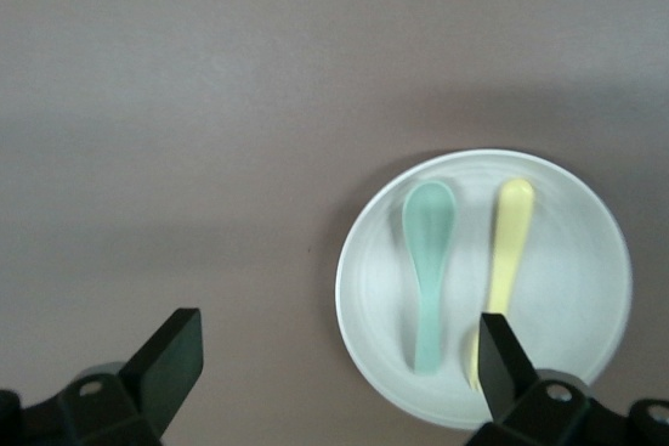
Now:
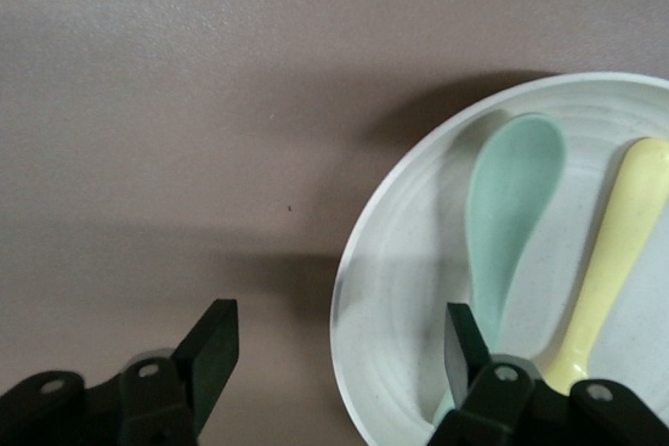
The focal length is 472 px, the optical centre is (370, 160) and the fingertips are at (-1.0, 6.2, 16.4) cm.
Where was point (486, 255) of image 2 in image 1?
[424, 264]
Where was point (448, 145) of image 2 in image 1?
[390, 200]
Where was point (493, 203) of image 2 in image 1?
[421, 231]
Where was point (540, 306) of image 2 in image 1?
[469, 290]
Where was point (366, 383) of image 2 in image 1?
[366, 347]
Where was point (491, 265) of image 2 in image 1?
[428, 269]
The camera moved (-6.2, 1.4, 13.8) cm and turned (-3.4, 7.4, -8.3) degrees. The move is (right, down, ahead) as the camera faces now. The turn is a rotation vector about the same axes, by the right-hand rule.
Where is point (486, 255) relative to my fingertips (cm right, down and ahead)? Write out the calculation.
Match in image 1: (424, 264)
Lens distortion: small
Corrected for the turn = (424, 264) rotated by (3.4, -7.4, 8.3) degrees = (349, 237)
Shift in x = 349 - 486 = -137 px
Pixels from centre = 349 - 370 = -21 px
Depth = (focal length * move right - pixels from centre * move ahead) / shift = (472 * (-6.2) - (-21) * 13.8) / (-137) = (-2926.4 - (-289.8)) / (-137) = -2636.6 / (-137) = 19.2 cm
Right of the camera = (x - centre x) * depth / focal length = (486 - 370) * 19.2 / 472 = 4.7 cm
Down from the camera = (y - centre y) * depth / focal length = (255 - 160) * 19.2 / 472 = 3.9 cm
Offset = (right, down, depth) - fingertips = (4.7, 3.9, 19.2) - (-1.0, 6.2, 16.4) = (5.7, -2.3, 2.8) cm
Would the fingertips close on that exact spot? no
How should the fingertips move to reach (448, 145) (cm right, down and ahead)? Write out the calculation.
Match in image 1: (390, 200)
Lens distortion: small
Corrected for the turn = (390, 200) rotated by (3.4, -7.4, 8.3) degrees = (325, 170)
Shift in x = 325 - 448 = -123 px
Pixels from centre = 325 - 370 = -45 px
Depth = (focal length * move right - pixels from centre * move ahead) / shift = (472 * (-6.2) - (-45) * 13.8) / (-123) = (-2926.4 - (-621)) / (-123) = -2305.4 / (-123) = 18.7 cm
Right of the camera = (x - centre x) * depth / focal length = (448 - 370) * 18.7 / 472 = 3.1 cm
Down from the camera = (y - centre y) * depth / focal length = (145 - 160) * 18.7 / 472 = -0.6 cm
Offset = (right, down, depth) - fingertips = (3.1, -0.6, 18.7) - (-1.0, 6.2, 16.4) = (4.1, -6.8, 2.3) cm
Would the fingertips close on that exact spot? no
